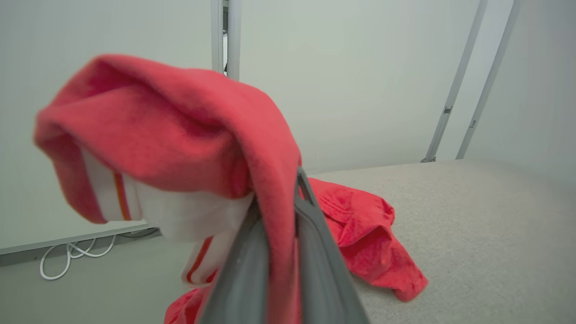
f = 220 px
is point <443, 105> nearer to camera compared to point <445, 27>
Answer:
no
is point <452, 55> closer than 70 cm to the camera
Answer:
no
Say which is nearer to the lens: point <182, 60> or point <372, 45>.
Answer:
point <182, 60>
Work out how far point <87, 273> is from the camera's viewpoint.
Answer:
~62 cm
the depth at point <458, 178>?
Answer:
~58 cm
Any idea how far point <372, 45> is from point <443, 105>?
Answer:
~60 cm
how far is point <458, 178> from point <182, 60> in real life
Answer:
~81 cm
